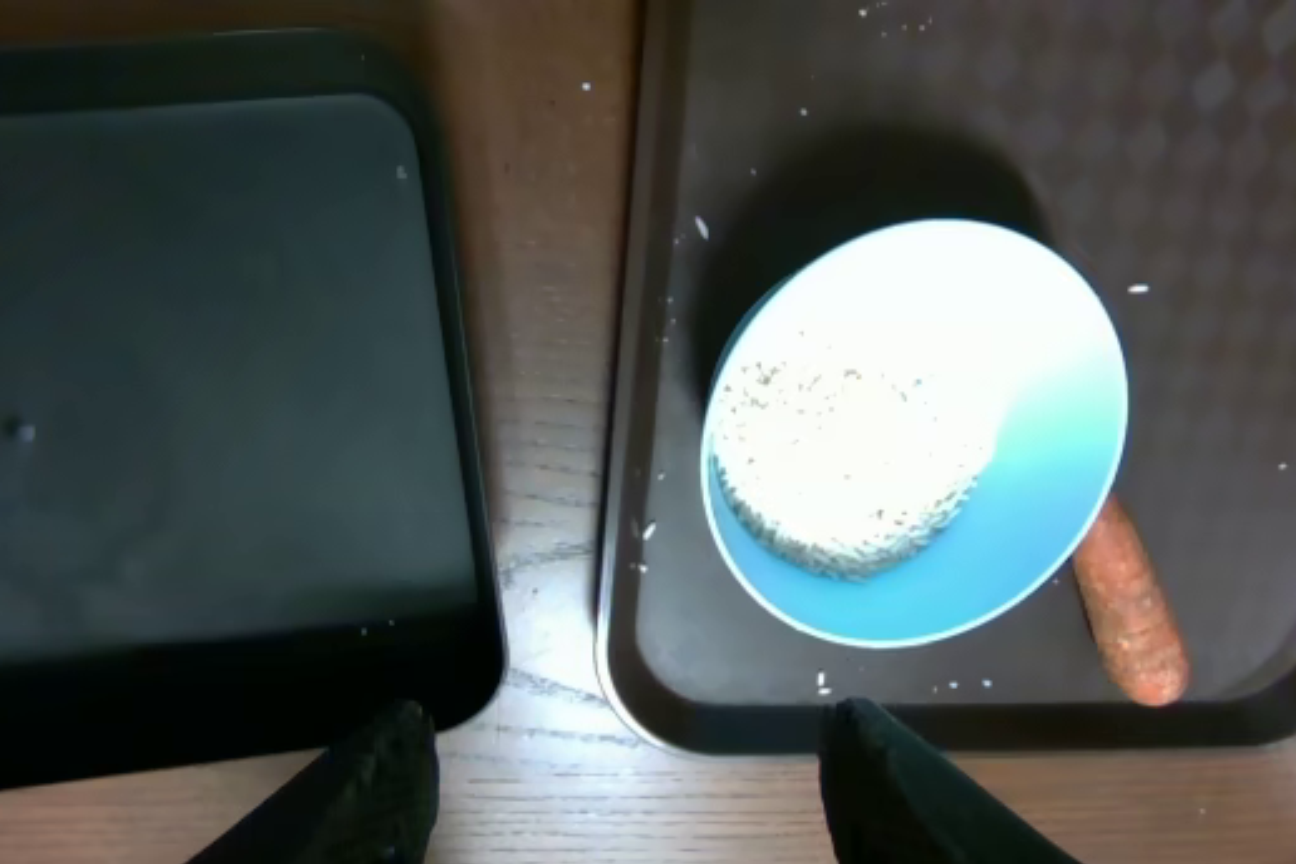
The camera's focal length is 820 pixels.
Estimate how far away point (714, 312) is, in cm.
24.8
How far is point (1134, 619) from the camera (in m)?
0.277
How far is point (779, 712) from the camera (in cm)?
29.8
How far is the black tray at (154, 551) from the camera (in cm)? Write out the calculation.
Real span: about 21.2 cm
Edges: (119, 47), (160, 764)
Span in the image = sqrt((160 - 119)^2 + (764 - 47)^2) = 718 px
Distance from the camera = focal length * real span / span in the image = 820 * 21.2 / 718 = 24.2 cm
